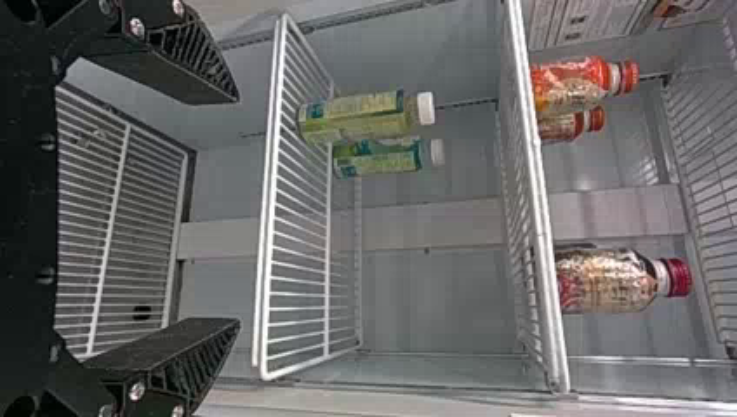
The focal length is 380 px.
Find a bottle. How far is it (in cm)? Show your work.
Location: (369, 117)
Edges: (300, 124), (433, 109)
Size in the image = sqrt((433 - 300)**2 + (124 - 109)**2) = 134 px
Physical size ~ 17.4 cm
Depth = focal length * physical size / size in the image = 380 * 17.4 / 134 = 49.3 cm
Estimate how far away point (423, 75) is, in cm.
64.7
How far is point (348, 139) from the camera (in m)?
0.505
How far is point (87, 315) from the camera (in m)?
0.666
